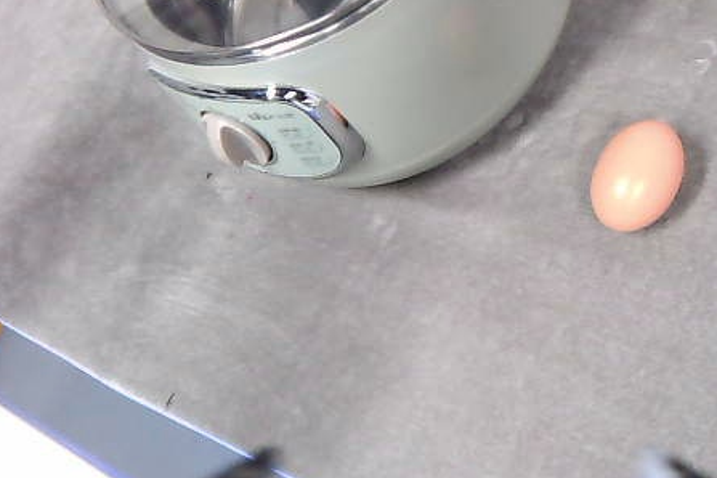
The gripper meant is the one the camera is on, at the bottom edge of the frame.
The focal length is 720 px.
### Relative move from jaws to the egg (cm)? Format: JSON Use signs: + is right and up and forward.
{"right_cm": 8.8, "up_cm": 1.6, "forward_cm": 24.7}

### Relative move from jaws to the lid (cm)? Format: JSON Positive means right and up and forward.
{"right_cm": -15.1, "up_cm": 9.4, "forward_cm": 34.2}

